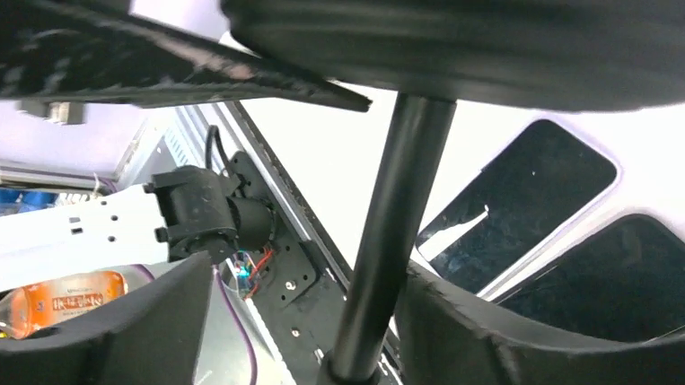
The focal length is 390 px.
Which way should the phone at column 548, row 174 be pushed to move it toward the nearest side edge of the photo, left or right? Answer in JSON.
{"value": "right"}
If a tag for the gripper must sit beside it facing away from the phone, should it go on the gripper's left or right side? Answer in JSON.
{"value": "left"}
